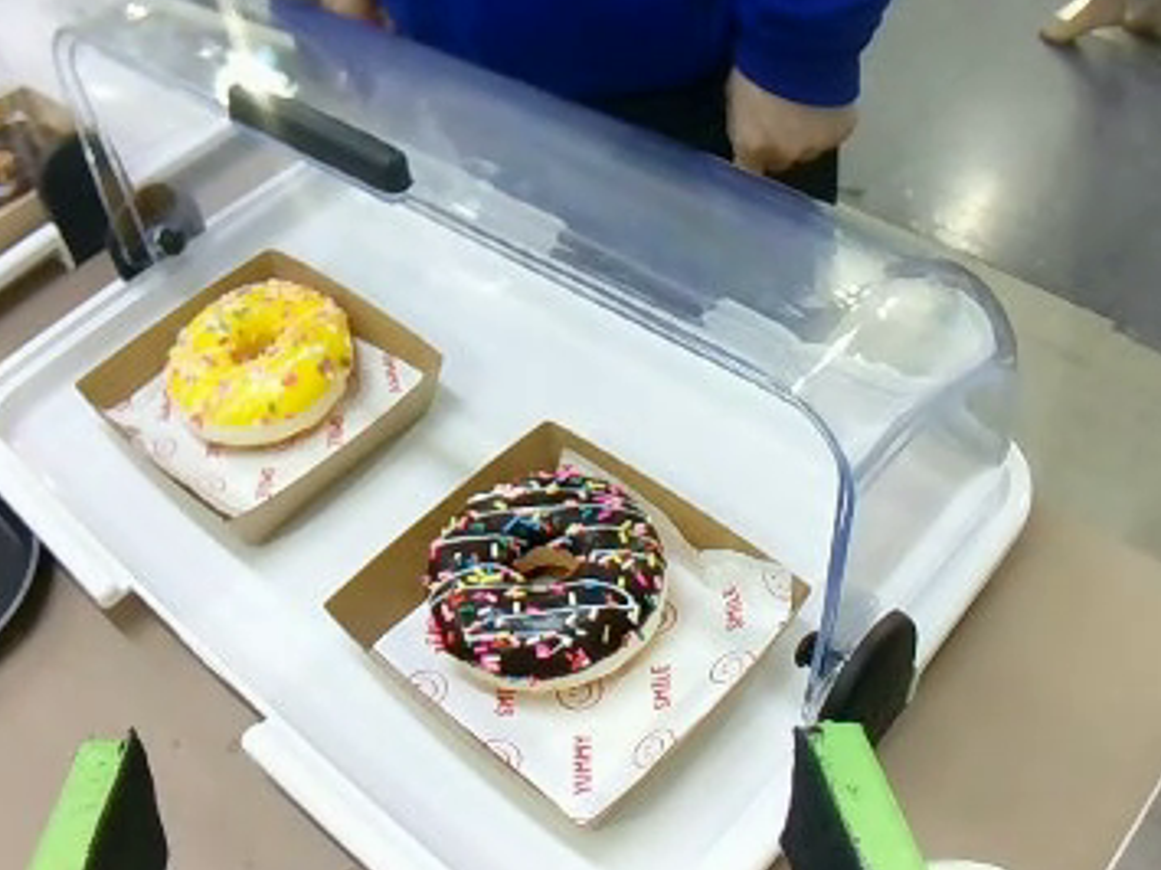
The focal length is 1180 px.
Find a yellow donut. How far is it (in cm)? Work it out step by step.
Location: (259, 367)
Edges: (197, 429), (326, 299)
Span in the image = √((326 - 197)² + (429 - 299)²) = 183 px
Physical span ≈ 8.9 cm
Distance = focal length × physical span / span in the image = 1180 × 8.9 / 183 = 57.4 cm
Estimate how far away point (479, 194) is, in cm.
37.5
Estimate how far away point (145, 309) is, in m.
0.62
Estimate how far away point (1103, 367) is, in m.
1.61
